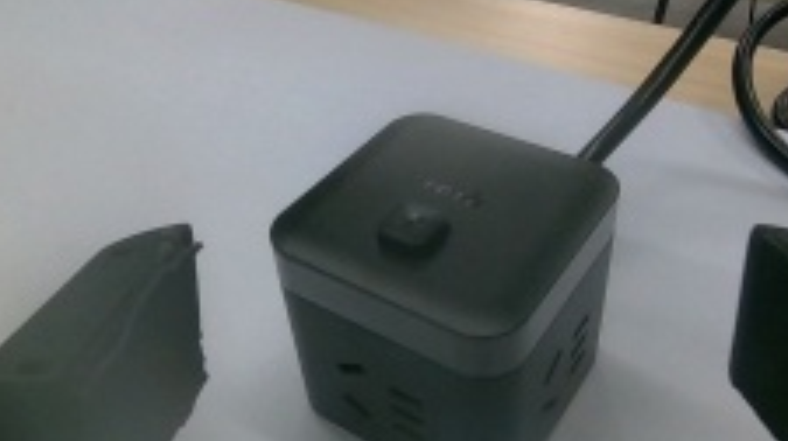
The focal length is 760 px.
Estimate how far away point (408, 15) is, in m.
0.414
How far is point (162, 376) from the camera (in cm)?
8.5
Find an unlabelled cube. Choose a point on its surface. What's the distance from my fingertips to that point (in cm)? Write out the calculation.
Where the fingertips would meet: pixel (458, 267), depth ≈ 11.2 cm
Unlabelled cube: pixel (446, 292), depth ≈ 14.2 cm
Ahead = object depth − fingertip depth = 14.2 − 11.2 = 3.0 cm
Right of the fingertips ≈ 0.0 cm
Down from the fingertips ≈ 0.6 cm
Straight-line distance = √(ahead² + right² + down²) = √(3.0² + 0.0² + 0.6²) = 3.1 cm
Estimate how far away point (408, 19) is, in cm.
41.2
